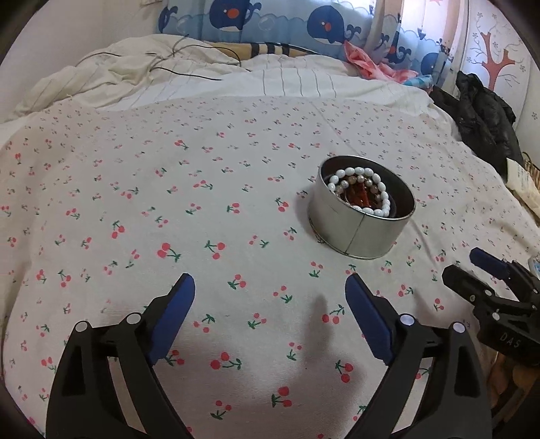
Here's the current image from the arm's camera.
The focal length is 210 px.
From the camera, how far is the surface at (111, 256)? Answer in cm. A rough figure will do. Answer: 13 cm or so.
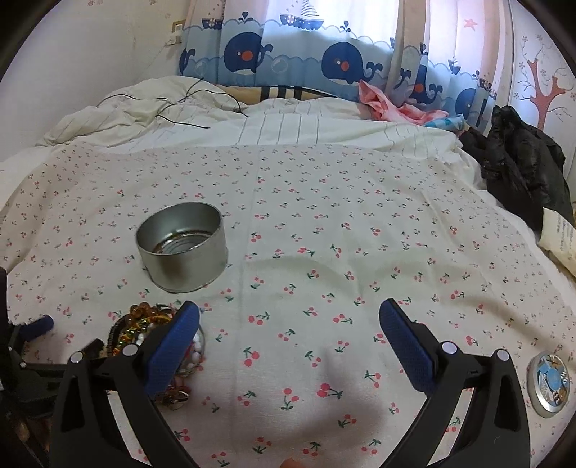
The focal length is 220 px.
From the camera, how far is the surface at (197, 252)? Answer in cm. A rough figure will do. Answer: 19 cm or so.
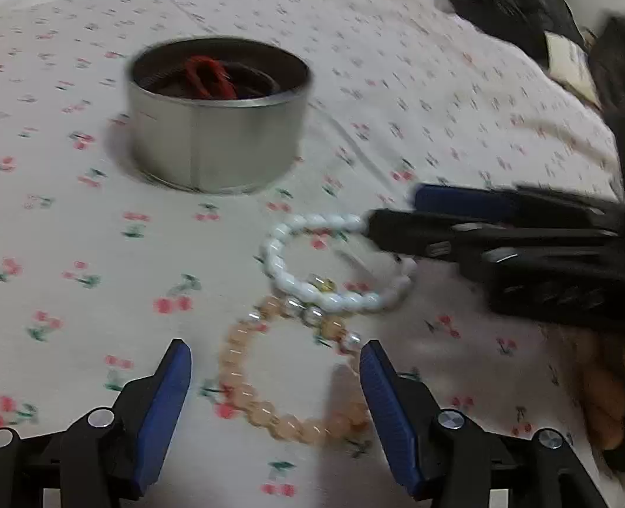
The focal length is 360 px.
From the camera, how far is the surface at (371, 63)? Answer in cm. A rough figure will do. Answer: 29 cm or so.
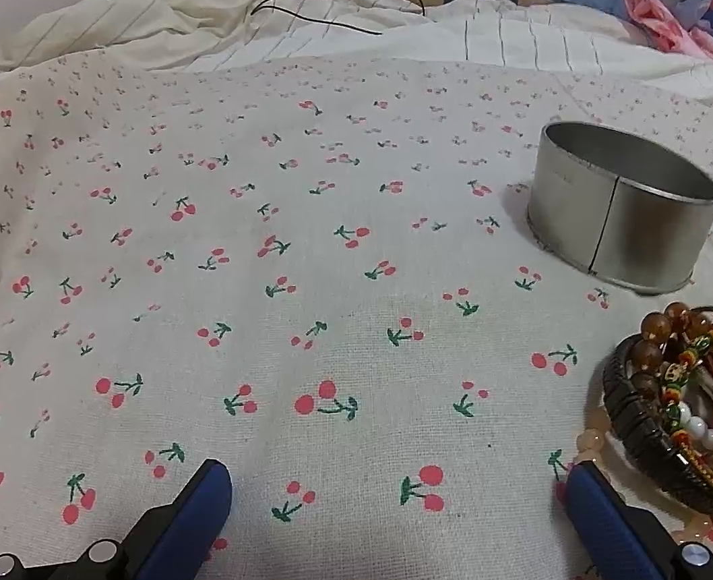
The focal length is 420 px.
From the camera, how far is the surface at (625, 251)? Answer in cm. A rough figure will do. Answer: 15 cm or so.
